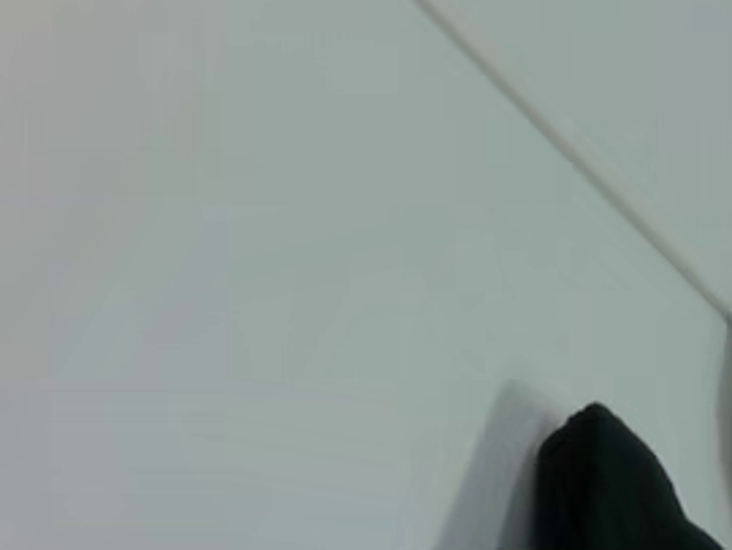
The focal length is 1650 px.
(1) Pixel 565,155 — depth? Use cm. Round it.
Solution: Approx. 32 centimeters.
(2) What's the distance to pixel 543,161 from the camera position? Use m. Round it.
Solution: Approx. 0.31 meters.
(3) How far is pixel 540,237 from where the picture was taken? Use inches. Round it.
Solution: Approx. 12 inches.
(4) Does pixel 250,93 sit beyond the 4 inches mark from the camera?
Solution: Yes.
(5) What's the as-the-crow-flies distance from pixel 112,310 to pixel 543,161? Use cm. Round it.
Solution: Approx. 12 centimeters.
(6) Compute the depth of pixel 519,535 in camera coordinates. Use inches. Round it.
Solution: Approx. 10 inches.
